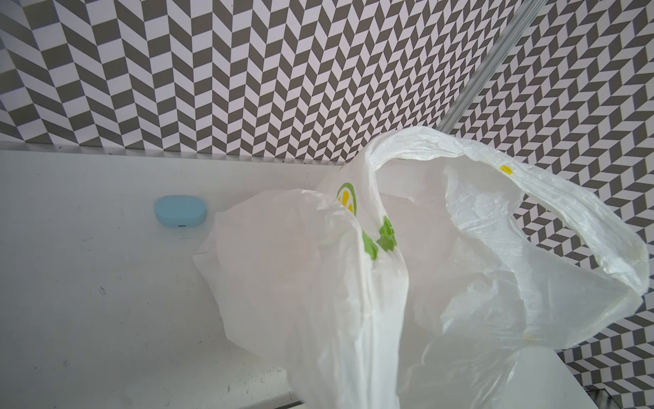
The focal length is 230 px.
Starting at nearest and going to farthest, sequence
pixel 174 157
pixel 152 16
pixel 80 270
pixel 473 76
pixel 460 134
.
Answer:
pixel 80 270, pixel 152 16, pixel 174 157, pixel 473 76, pixel 460 134

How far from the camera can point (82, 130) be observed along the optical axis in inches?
13.44

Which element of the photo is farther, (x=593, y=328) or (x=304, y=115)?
(x=304, y=115)

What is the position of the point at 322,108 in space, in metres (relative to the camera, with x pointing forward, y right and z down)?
(0.489, -0.047, -0.221)

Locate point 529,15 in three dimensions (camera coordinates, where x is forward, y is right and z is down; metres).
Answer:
(0.514, 0.417, -0.432)

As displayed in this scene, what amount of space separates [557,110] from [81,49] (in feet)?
2.778

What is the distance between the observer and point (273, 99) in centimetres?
42.9

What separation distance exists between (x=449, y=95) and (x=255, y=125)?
0.524 metres

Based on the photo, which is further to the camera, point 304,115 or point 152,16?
point 304,115

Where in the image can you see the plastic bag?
(460,265)

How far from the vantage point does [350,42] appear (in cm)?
41.5

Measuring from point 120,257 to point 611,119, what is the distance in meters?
0.861

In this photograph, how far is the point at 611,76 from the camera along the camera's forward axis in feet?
1.466

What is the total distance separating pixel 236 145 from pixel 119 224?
0.764 ft

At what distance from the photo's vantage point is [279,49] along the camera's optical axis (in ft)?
1.229

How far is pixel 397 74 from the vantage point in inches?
20.03

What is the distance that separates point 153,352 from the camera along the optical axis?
23.7 centimetres

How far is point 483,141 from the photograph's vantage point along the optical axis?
652mm
